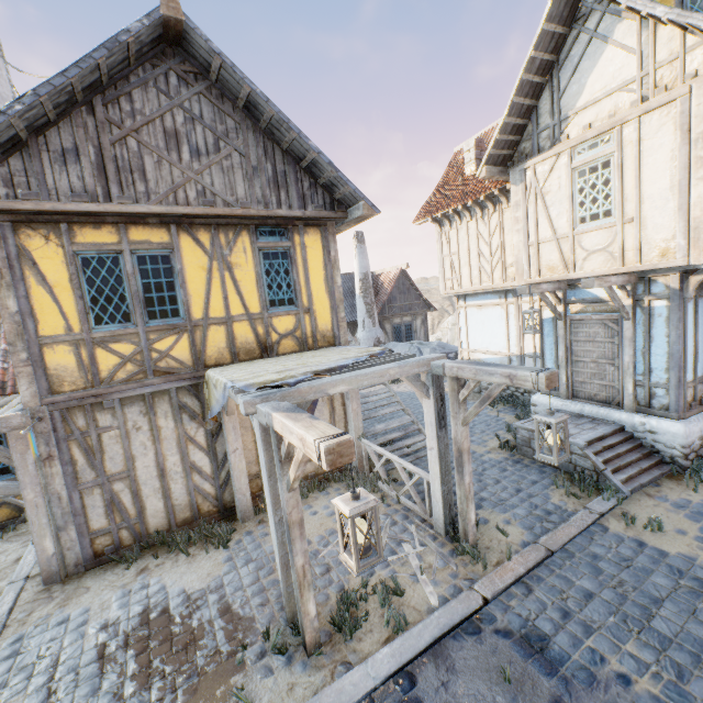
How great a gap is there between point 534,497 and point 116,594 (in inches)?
286

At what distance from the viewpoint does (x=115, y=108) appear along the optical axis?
5668 mm

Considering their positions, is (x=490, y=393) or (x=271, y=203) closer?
(x=490, y=393)

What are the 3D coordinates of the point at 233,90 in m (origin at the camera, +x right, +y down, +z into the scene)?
(-2.12, -4.69, 6.32)

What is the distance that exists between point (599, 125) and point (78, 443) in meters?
11.7

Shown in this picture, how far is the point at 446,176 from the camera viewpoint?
1430 centimetres

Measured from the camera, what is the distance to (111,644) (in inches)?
180

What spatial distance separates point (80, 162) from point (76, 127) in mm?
488

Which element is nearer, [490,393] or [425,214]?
[490,393]

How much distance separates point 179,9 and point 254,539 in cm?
880

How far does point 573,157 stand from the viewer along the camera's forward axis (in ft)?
25.6

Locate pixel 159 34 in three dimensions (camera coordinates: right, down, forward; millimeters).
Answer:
(-3089, -5107, 5664)

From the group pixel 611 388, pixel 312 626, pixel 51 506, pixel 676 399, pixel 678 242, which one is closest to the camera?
pixel 312 626

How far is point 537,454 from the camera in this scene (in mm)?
4234

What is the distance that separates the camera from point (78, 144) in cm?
546

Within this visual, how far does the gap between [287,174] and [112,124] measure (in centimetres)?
293

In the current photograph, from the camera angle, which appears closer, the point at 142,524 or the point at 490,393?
the point at 490,393

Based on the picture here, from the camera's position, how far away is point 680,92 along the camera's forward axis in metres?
6.04

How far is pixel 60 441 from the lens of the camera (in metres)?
5.75

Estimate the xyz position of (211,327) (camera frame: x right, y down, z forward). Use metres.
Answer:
(-2.71, -0.46, 6.81)

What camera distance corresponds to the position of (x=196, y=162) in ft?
20.6

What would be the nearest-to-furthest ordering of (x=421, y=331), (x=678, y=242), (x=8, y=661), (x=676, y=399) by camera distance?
1. (x=8, y=661)
2. (x=678, y=242)
3. (x=676, y=399)
4. (x=421, y=331)

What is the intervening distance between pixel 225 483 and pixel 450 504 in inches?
173
